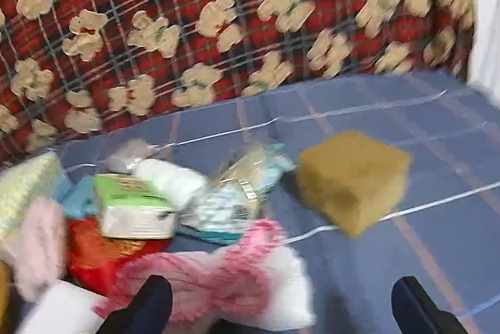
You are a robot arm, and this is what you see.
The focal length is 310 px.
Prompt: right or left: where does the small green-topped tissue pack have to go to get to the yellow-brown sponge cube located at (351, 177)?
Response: right

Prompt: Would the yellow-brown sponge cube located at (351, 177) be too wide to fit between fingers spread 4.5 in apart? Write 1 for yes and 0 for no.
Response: 0

